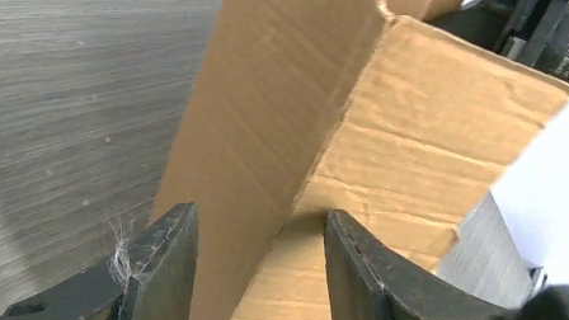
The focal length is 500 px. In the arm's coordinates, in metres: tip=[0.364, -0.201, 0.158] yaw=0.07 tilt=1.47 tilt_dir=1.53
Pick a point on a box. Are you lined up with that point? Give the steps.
Box: at (332, 100)
Going straight down, the gripper lands at: (256, 211)
Gap right in the picture: about -0.009 m (measured in the arm's xy plane; from this camera angle, the point appears right of the landing spot)
Gap up in the picture: about 0.017 m
Picture right, in the arm's axes = (cos(yaw), sin(yaw)) = (cos(0.07), sin(0.07)) = (0.998, 0.070)
Picture up, in the arm's axes = (-sin(yaw), cos(yaw)) = (-0.070, 0.998)
Move = gap right * picture right + gap up * picture up = -0.009 * (0.998, 0.070) + 0.017 * (-0.070, 0.998) = (-0.010, 0.016) m
Target = tip + move = (0.364, -0.201) + (-0.010, 0.016) = (0.354, -0.185) m
Length of the move = sqrt((-0.010)^2 + 0.016^2) = 0.019 m
Lined up (within 0.02 m)? 0.019 < 0.02, so yes
